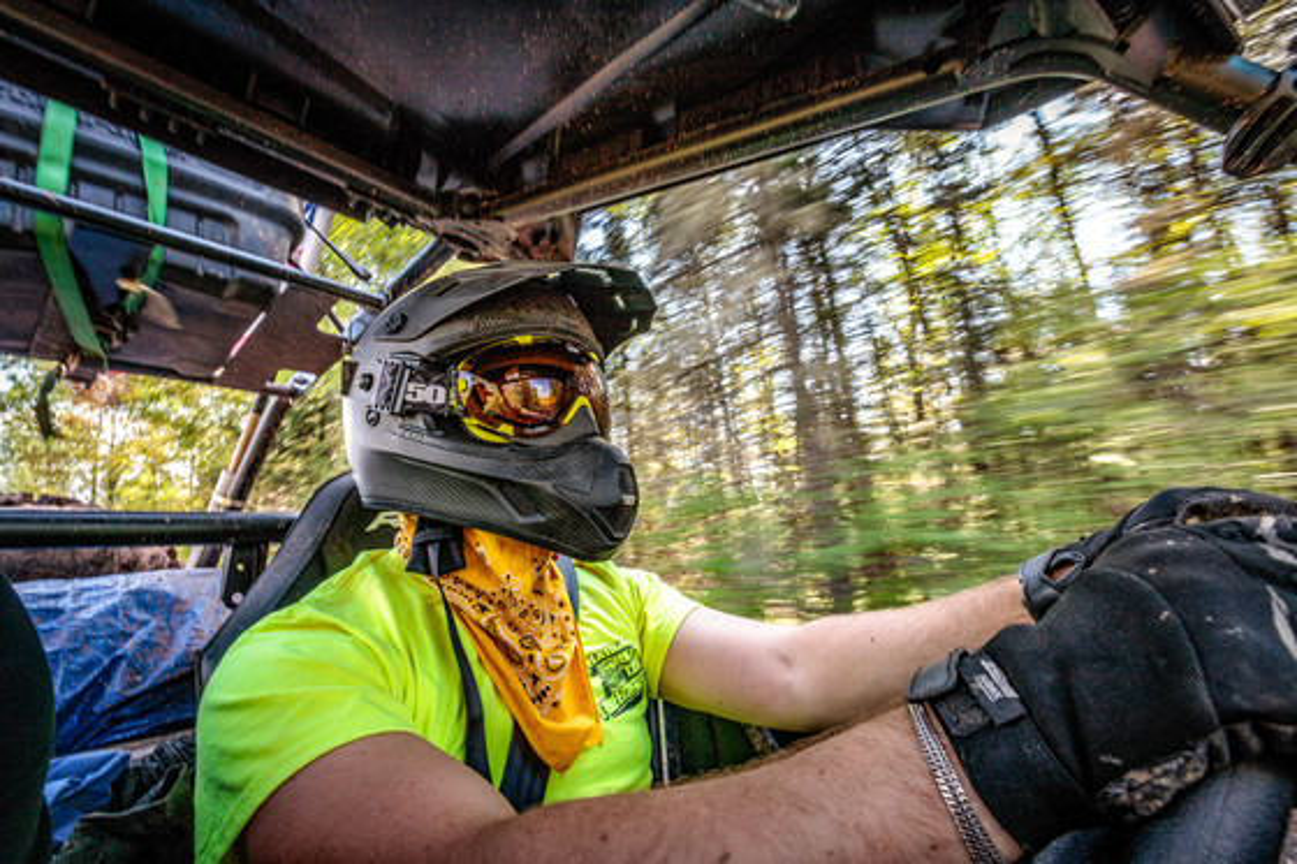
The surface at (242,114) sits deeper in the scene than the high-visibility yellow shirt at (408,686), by 10 centimeters.
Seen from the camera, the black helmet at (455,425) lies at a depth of 73 centimeters.
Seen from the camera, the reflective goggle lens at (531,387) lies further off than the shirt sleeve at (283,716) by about 25 centimeters.
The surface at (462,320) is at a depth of 74 centimeters.
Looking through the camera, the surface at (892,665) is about 71 centimeters away.
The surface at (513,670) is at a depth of 66 centimeters.
